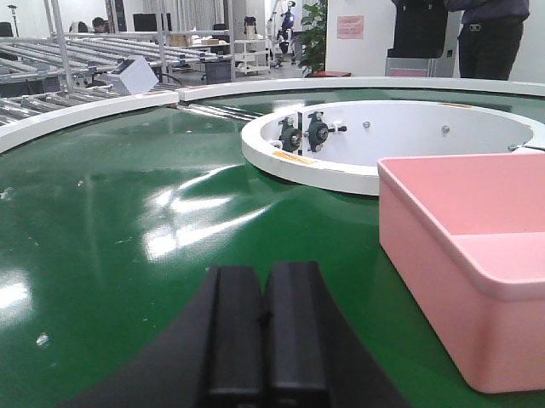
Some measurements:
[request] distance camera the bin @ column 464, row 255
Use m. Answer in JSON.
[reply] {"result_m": 0.286}
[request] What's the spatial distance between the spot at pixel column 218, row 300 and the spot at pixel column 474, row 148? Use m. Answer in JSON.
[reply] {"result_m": 1.029}
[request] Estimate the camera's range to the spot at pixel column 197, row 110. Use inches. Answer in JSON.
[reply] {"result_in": 48.8}
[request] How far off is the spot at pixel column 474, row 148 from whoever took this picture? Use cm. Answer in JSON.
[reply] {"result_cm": 99.2}
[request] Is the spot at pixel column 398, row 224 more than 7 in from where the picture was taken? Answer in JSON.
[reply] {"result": true}
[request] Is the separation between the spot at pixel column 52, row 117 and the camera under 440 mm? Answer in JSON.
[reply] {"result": false}
